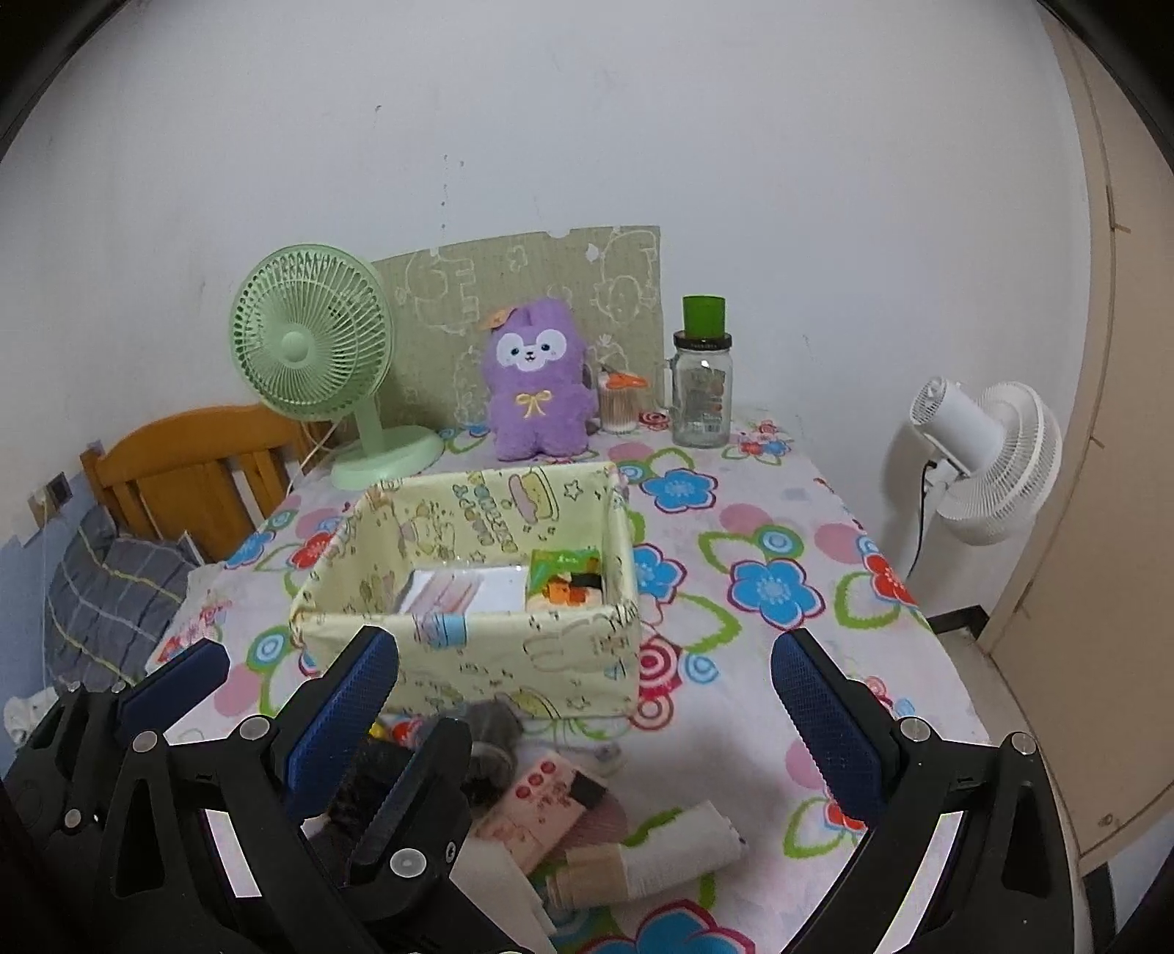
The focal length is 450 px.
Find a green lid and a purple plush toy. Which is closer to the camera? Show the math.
Green lid: at (703, 310), depth ≈ 47.5 cm
Purple plush toy: at (540, 398), depth ≈ 53.7 cm
Depths: 47.5 < 53.7
Closer to the camera: green lid
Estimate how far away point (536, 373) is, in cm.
53.7
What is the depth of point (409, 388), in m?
0.660
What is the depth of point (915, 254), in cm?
51.3
